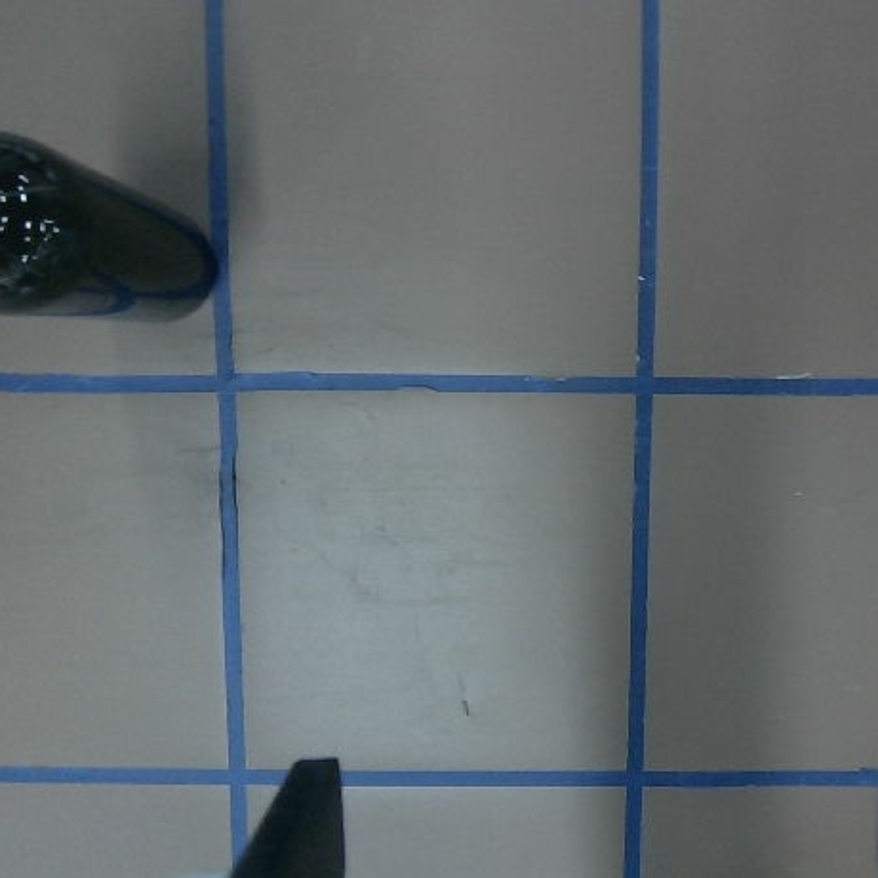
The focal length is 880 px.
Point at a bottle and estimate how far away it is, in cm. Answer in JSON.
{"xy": [29, 233], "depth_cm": 33.6}
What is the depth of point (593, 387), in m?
0.508
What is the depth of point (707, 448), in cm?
51.3
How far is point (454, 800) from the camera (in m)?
0.535
